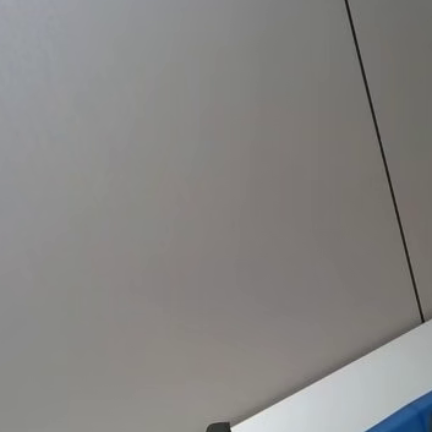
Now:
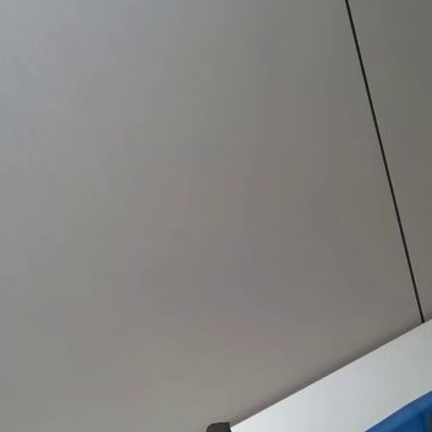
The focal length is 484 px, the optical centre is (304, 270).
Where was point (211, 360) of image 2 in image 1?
[211, 360]
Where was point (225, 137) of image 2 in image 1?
[225, 138]
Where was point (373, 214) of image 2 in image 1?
[373, 214]
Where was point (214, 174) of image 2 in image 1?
[214, 174]
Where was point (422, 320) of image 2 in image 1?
[422, 320]
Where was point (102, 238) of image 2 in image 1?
[102, 238]
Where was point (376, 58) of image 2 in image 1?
[375, 58]
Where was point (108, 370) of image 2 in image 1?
[108, 370]
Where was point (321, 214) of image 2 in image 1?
[321, 214]
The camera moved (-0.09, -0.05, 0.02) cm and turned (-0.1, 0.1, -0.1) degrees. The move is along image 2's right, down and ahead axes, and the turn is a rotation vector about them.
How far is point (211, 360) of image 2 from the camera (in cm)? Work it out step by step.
Same point in image 1: (211, 360)
Lens distortion: small
Without the rotation = (211, 360) rotated by (0.1, -0.1, 0.1) degrees = (210, 359)
Disparity in x = 210 - 211 = -1 px, too small to triangulate
Depth ~ 52.7 cm
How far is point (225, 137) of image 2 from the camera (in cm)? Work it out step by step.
Same point in image 1: (225, 138)
Lens distortion: small
Without the rotation = (225, 138) rotated by (0.1, -0.1, 0.1) degrees = (224, 137)
Disparity in x = 224 - 225 = -1 px, too small to triangulate
Depth ~ 50.1 cm
